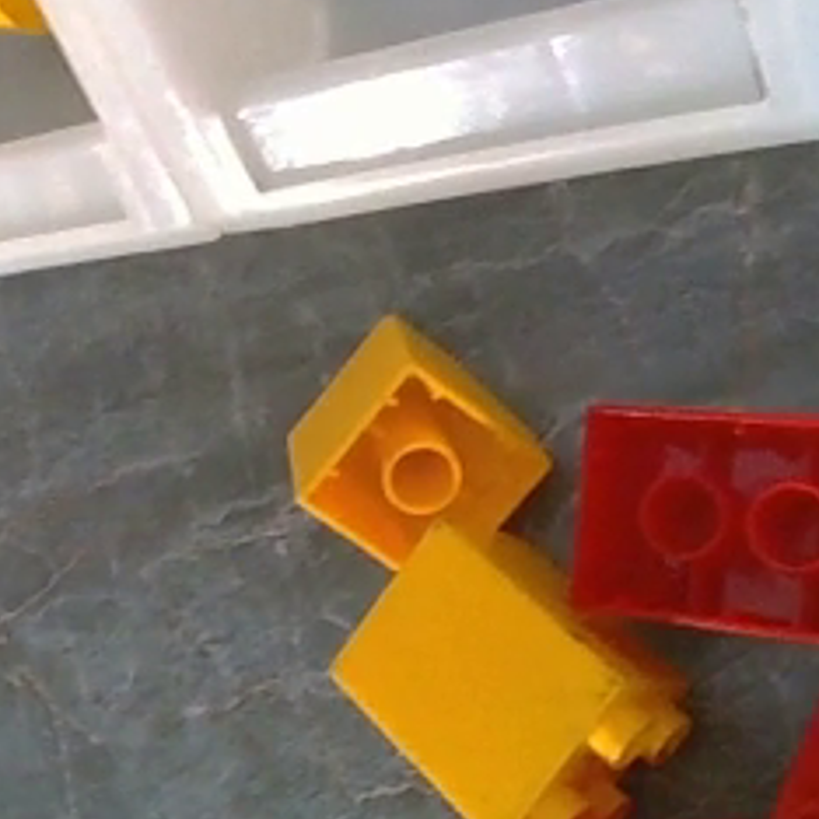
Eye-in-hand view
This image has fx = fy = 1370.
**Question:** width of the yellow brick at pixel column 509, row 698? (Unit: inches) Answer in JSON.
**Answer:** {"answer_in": 1.3}

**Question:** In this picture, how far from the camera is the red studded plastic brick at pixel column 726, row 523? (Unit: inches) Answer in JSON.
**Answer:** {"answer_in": 7.9}

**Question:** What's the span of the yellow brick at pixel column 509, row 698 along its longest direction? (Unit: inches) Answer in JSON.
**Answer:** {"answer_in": 1.8}

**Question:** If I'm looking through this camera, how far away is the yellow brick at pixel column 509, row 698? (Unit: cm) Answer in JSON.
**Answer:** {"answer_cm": 20.2}

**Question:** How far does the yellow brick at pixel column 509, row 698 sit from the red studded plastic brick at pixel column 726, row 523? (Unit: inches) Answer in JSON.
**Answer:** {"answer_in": 1.6}

